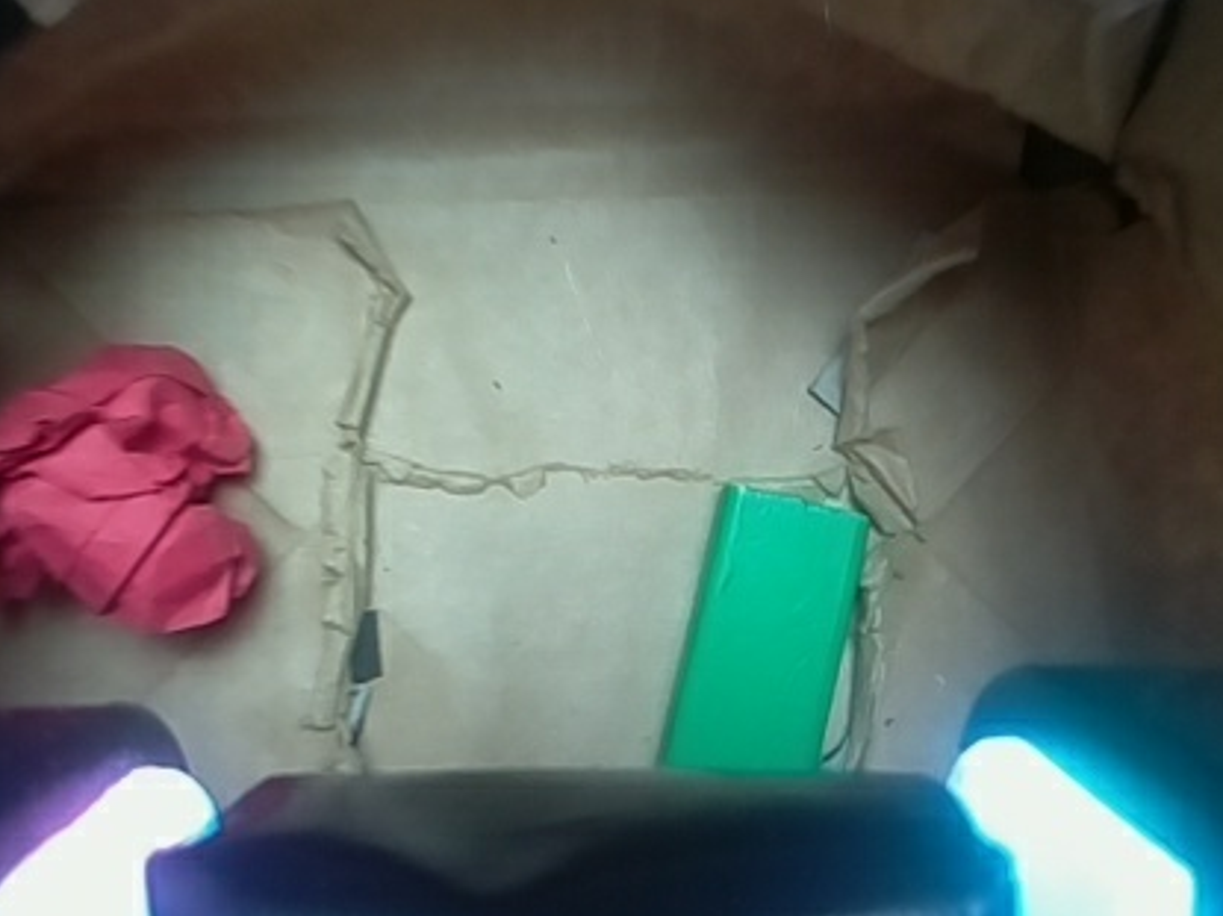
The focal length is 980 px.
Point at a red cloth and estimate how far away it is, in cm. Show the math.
Pixel: (86, 484)
Endpoints: (106, 349), (106, 614)
Size in the image = 614 - 349 = 265 px
True size ≈ 5.4 cm
Depth = focal length · true size / size in the image = 980 · 5.4 / 265 = 20.0 cm
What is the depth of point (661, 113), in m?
0.21
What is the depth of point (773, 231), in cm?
21.3
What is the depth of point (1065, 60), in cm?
13.0
